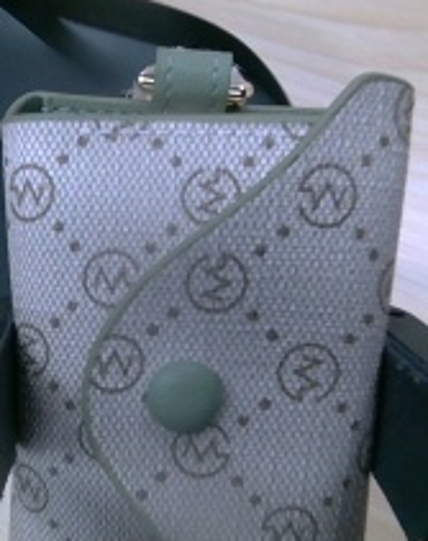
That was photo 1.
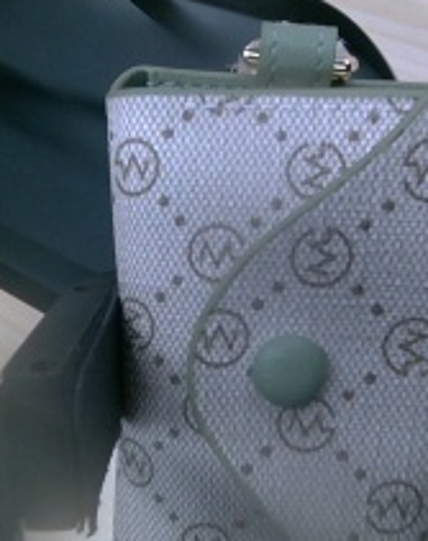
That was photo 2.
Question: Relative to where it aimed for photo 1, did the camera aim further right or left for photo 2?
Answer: left

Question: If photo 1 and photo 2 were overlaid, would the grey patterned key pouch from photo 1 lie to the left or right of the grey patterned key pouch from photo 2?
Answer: left

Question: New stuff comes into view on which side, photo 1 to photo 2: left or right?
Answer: left

